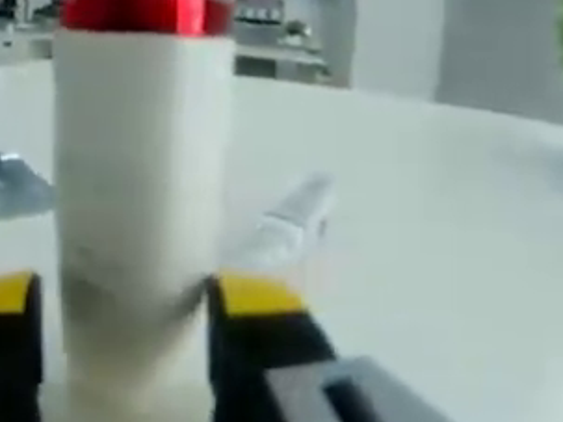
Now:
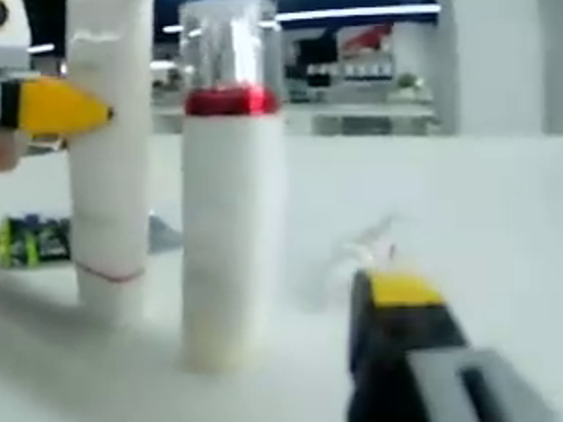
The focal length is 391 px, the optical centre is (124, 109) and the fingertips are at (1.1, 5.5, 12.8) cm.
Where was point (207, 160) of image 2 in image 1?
[93, 93]
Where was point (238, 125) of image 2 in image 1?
[149, 47]
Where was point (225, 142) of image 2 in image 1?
[127, 70]
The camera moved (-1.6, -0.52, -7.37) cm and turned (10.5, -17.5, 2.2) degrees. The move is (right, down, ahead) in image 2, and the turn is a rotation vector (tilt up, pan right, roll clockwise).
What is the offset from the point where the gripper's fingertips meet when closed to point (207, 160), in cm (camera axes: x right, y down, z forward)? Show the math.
Same point in image 1: (93, 93)
Lens distortion: small
Corrected for the turn = (93, 93) rotated by (-10.5, 17.5, -2.2) degrees = (215, 165)
Shift in x = 215 - 207 = 8 px, too small to triangulate
Depth by eye ≈ 15.3 cm
Right of the camera = (x - centre x) * depth / focal length = (207 - 124) * 15.3 / 391 = 3.2 cm
Down from the camera = (y - centre y) * depth / focal length = (160 - 109) * 15.3 / 391 = 2.0 cm
Offset = (right, down, depth) - fingertips = (3.2, 2.0, 15.3) - (1.1, 5.5, 12.8) = (2.1, -3.5, 2.5) cm
Between the fingers? no
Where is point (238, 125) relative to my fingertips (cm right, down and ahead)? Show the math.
Same point in image 1: (149, 47)
Lens distortion: too large to triangulate
Depth by eye ≈ 14.7 cm
Right of the camera = (x - centre x) * depth / focal length = (238 - 124) * 14.7 / 391 = 4.3 cm
Down from the camera = (y - centre y) * depth / focal length = (125 - 109) * 14.7 / 391 = 0.6 cm
Offset = (right, down, depth) - fingertips = (4.3, 0.6, 14.7) - (1.1, 5.5, 12.8) = (3.2, -4.9, 1.9) cm
Between the fingers? no
